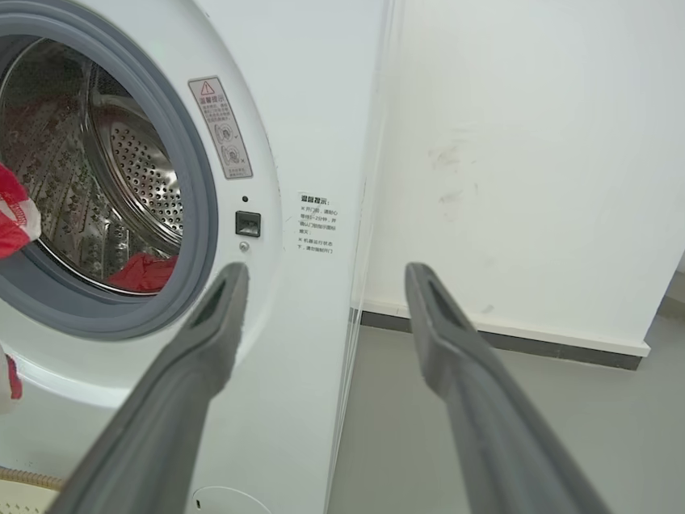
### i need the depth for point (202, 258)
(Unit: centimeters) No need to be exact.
Estimated at 37 cm.

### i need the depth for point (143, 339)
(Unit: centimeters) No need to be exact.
Estimated at 43 cm.

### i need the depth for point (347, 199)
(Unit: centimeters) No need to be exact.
Estimated at 31 cm.

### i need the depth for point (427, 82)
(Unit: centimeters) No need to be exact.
Estimated at 81 cm.

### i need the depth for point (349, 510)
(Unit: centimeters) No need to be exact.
Estimated at 62 cm.

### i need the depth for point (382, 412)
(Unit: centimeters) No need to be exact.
Estimated at 81 cm.

